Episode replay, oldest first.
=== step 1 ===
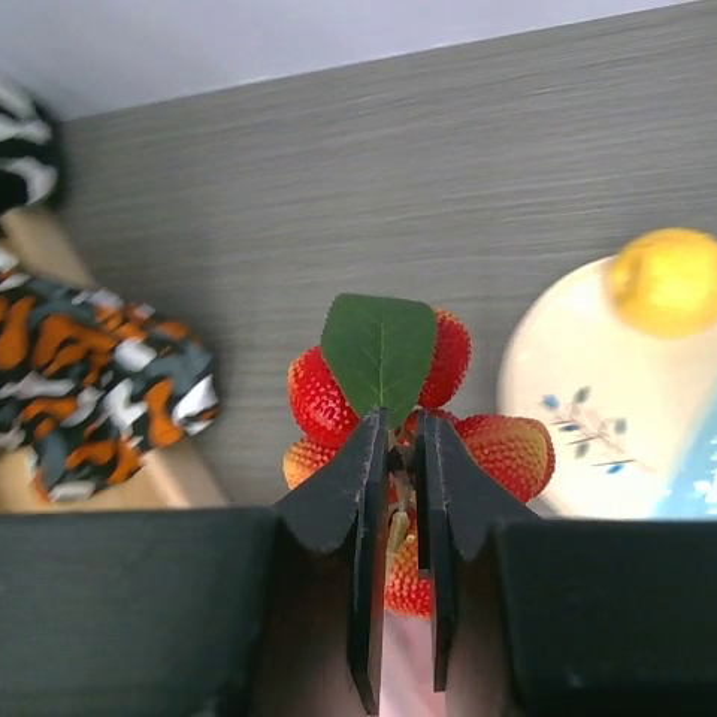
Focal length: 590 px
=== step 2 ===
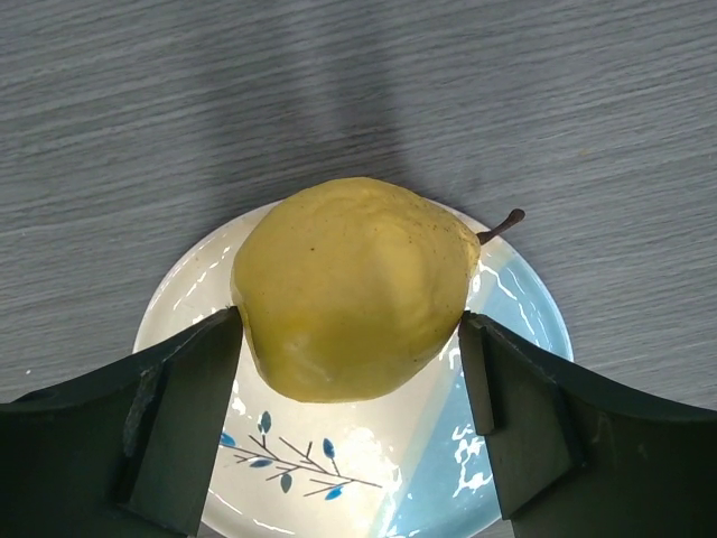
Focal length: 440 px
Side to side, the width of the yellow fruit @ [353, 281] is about seven centimetres.
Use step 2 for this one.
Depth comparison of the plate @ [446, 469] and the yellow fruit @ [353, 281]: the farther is the plate.
